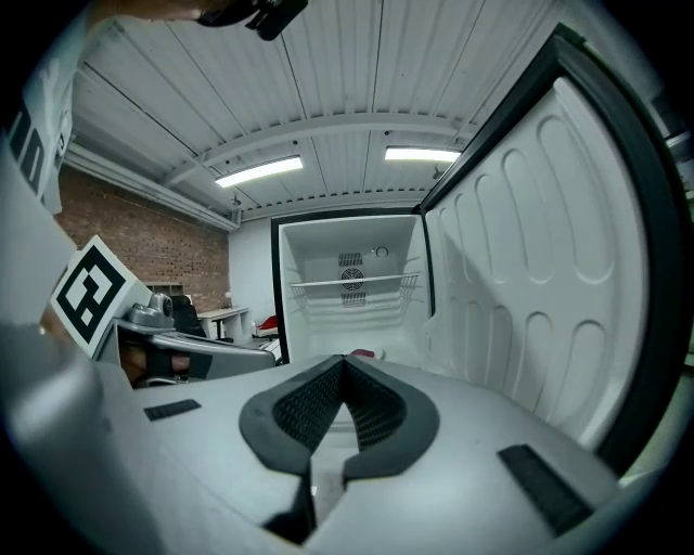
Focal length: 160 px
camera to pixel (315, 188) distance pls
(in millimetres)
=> Maybe 2878 millimetres.
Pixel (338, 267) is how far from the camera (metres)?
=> I'd say 0.605 metres.
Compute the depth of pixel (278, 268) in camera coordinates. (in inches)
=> Around 15.6 inches.
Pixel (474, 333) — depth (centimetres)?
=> About 22.4 centimetres from the camera.
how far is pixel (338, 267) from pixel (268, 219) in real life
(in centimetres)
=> Somewhere around 352.0 centimetres.
